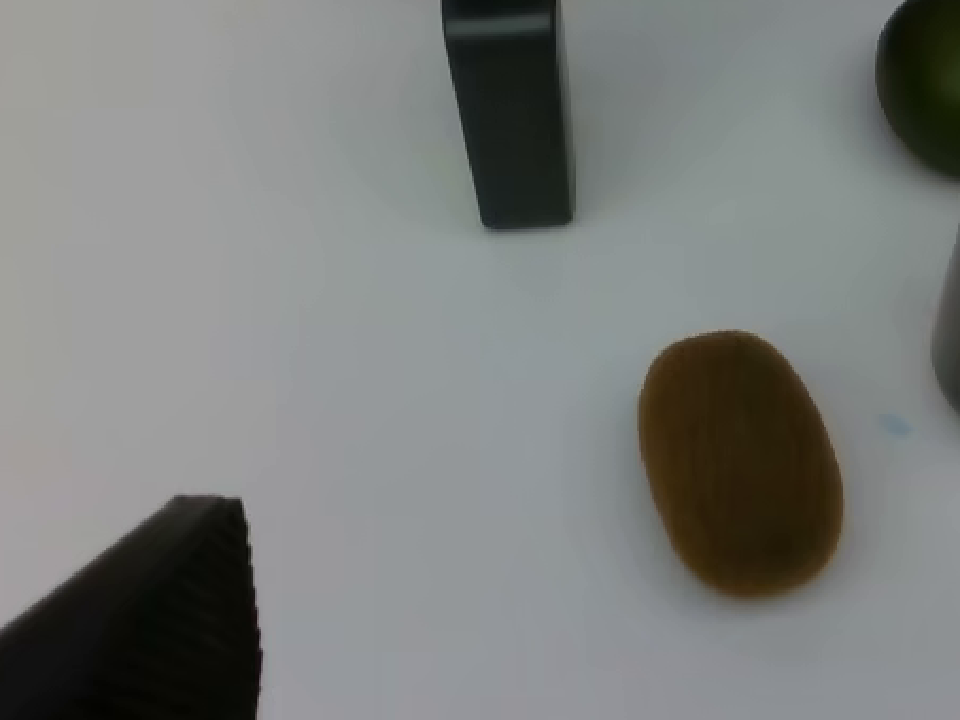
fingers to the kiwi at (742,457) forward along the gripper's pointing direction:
21cm
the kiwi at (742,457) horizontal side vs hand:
right
